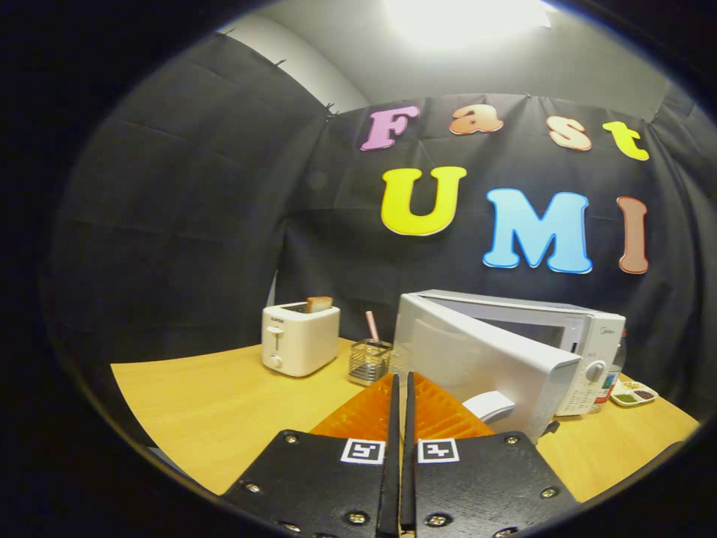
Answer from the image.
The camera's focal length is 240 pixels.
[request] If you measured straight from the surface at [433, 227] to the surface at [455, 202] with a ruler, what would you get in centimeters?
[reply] 12.3cm.
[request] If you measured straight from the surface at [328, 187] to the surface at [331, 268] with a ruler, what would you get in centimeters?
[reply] 40.9cm.
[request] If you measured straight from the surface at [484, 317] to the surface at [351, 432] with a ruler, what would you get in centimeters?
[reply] 33.9cm.
